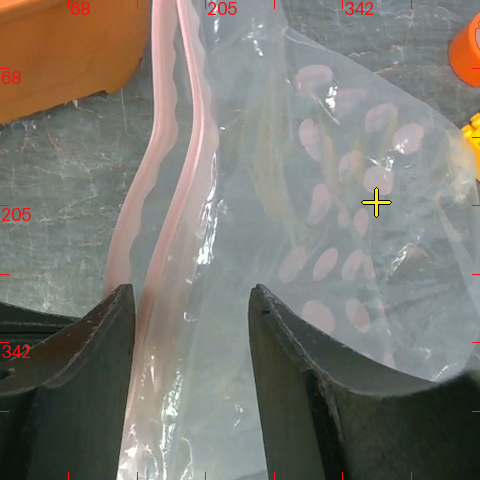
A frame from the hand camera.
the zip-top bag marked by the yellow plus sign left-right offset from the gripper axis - right: 0.158 m
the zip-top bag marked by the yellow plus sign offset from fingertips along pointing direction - 0.185 m
